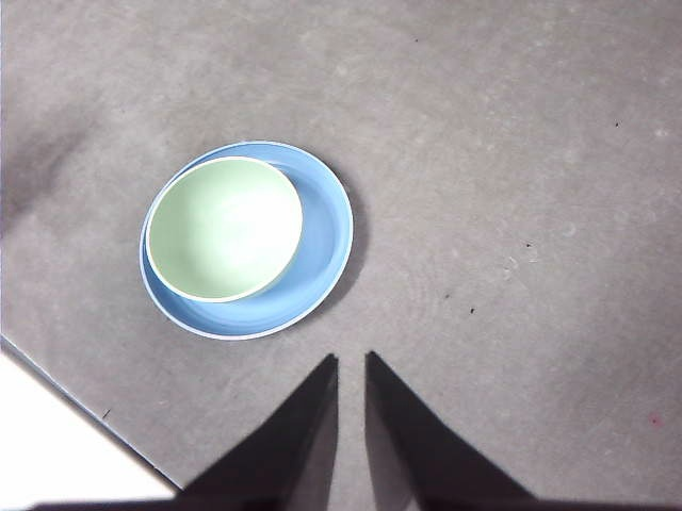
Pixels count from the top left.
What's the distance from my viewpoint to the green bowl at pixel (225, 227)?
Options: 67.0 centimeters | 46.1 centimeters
46.1 centimeters
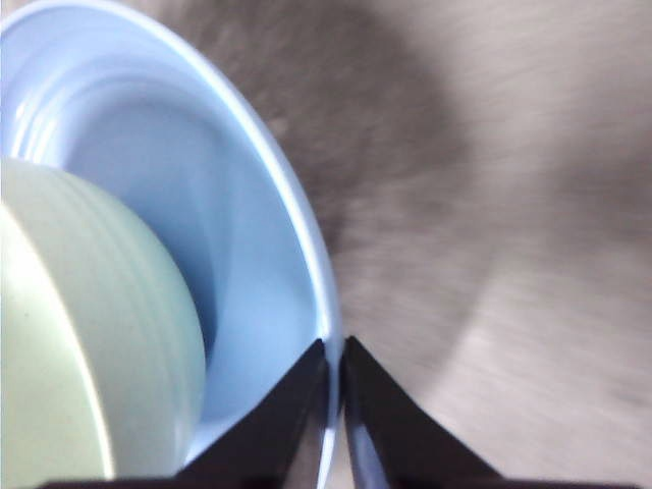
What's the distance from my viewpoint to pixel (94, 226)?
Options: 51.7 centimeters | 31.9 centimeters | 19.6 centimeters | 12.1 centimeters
12.1 centimeters
